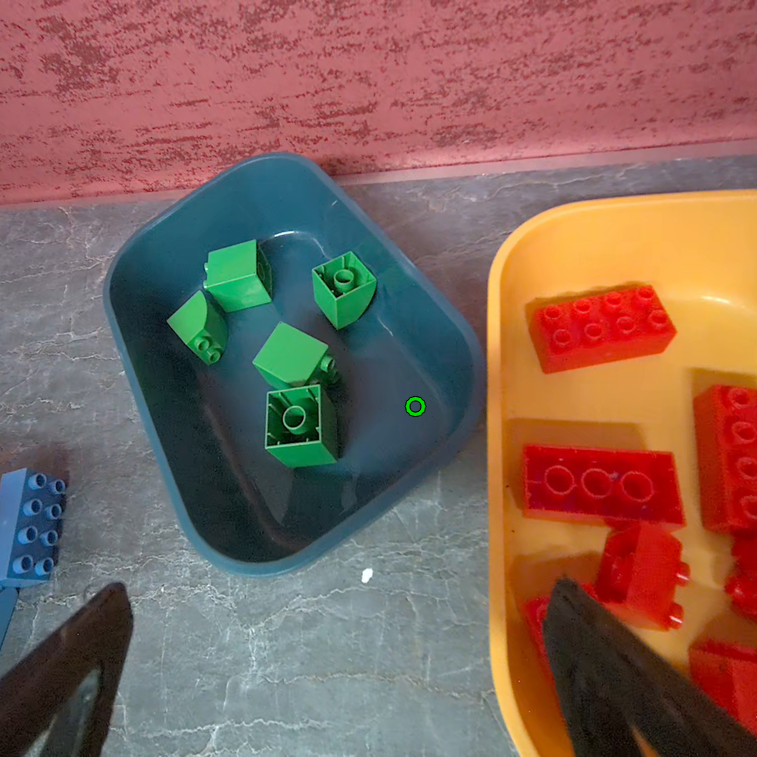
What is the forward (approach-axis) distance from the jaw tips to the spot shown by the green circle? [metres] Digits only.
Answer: 0.159
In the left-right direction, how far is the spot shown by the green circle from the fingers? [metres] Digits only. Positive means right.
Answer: 0.054
